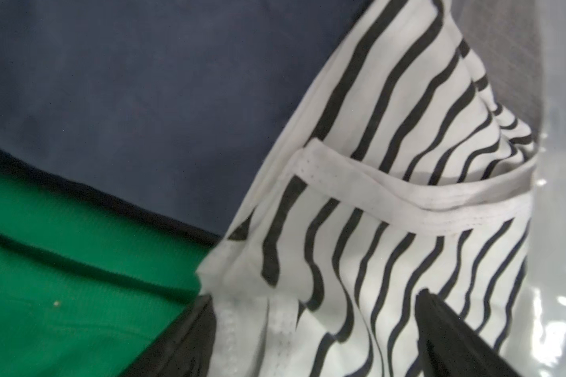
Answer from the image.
**Quick check: is the end effector to the right of the striped garment at 385,207? Answer yes or no.**
no

**Along the camera's axes, how far is it from the striped garment at 385,207 to the green cloth at 56,285 in each of left/right, up/down and forward/back? Use cm. Use signs: + is right and up and forward.**
-13.4, -2.3, -3.1

